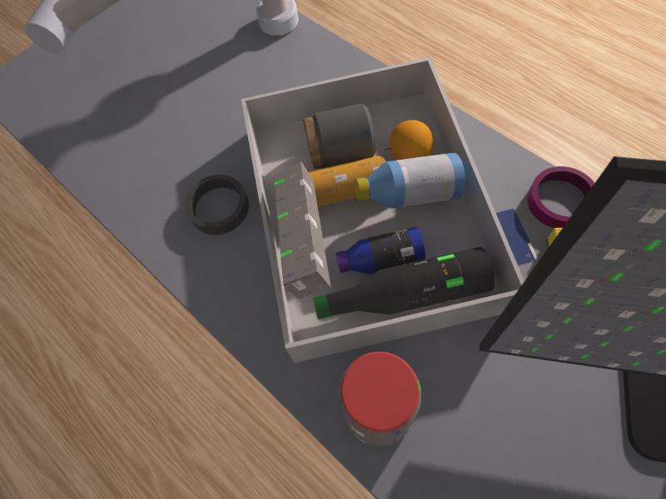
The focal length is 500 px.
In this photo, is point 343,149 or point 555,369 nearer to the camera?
point 555,369

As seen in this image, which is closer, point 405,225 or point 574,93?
point 405,225

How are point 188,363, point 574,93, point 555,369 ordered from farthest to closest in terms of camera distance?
point 574,93
point 188,363
point 555,369

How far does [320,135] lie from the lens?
72.1 centimetres

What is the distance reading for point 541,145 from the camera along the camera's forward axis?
1717mm

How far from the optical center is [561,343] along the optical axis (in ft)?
1.665

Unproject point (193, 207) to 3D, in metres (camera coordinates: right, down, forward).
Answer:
(-0.215, -0.065, 0.771)

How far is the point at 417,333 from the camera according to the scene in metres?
0.666

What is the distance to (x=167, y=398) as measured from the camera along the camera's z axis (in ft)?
4.732

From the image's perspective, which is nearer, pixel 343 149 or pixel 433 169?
pixel 433 169

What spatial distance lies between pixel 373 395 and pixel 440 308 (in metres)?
0.158

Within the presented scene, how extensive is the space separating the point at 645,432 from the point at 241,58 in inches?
33.06

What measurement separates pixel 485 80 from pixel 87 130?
1468 millimetres

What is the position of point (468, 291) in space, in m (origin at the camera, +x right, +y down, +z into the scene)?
(0.174, 0.054, 0.642)

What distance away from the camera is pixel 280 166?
798 mm

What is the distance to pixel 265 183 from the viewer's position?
2.580 ft

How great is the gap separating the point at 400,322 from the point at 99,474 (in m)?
1.176

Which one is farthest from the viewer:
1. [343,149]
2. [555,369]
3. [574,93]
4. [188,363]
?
[574,93]

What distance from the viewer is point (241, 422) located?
139.8 cm

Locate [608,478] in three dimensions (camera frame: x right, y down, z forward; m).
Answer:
(0.317, 0.264, 0.577)

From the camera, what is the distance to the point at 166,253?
74.9 cm

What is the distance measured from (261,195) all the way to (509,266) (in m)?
0.340

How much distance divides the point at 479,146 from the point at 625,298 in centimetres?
45.1
